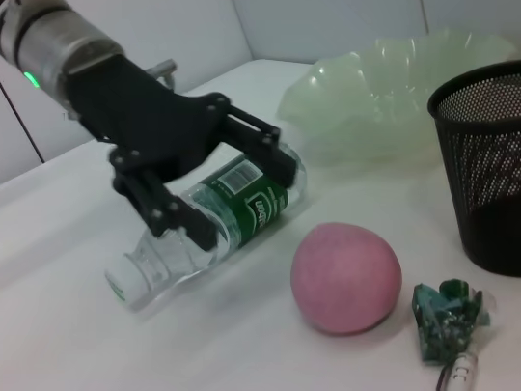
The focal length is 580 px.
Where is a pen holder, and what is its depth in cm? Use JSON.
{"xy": [518, 193], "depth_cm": 32.0}
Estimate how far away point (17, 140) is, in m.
0.87
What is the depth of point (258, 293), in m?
0.41
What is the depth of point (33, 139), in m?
0.88
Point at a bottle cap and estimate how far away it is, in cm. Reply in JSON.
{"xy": [126, 280], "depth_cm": 42.1}
